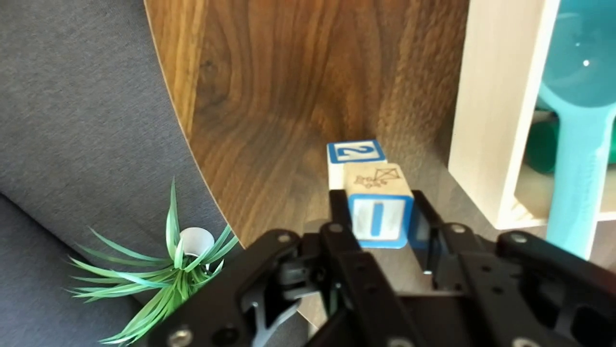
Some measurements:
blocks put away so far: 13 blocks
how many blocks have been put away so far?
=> 13 blocks
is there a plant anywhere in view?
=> yes, there's a spiky green one at the lower left.
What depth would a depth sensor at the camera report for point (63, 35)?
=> 30 inches
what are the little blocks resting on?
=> a brown wood-grain tabletop
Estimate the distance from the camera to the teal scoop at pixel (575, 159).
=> 6 inches
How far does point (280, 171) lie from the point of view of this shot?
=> 9 inches
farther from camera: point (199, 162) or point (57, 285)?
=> point (57, 285)
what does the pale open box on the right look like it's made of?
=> light unfinished wood
